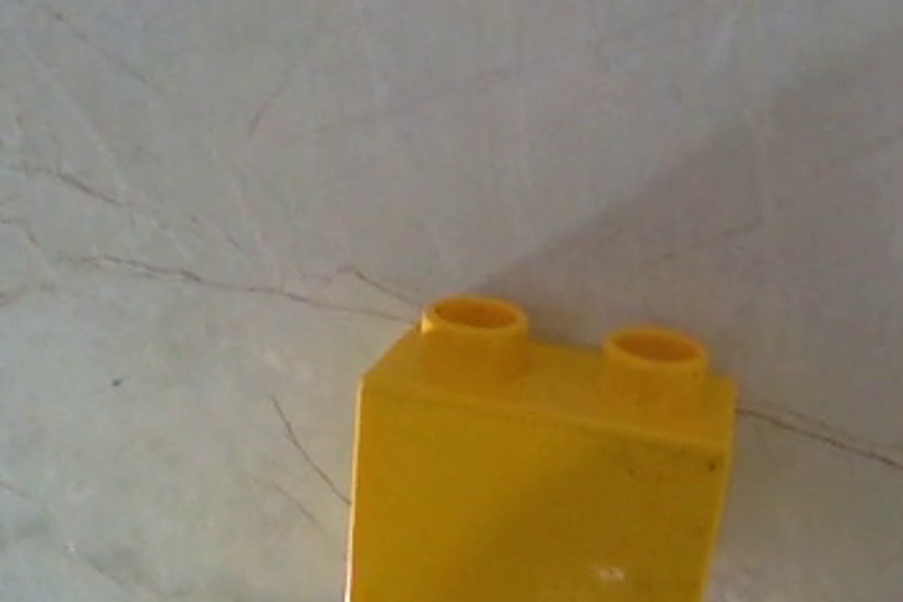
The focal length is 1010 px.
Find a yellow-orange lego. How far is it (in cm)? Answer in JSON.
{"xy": [538, 484], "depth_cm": 8.3}
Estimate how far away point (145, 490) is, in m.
0.110
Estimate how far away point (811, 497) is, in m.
0.098
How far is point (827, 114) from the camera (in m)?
0.086
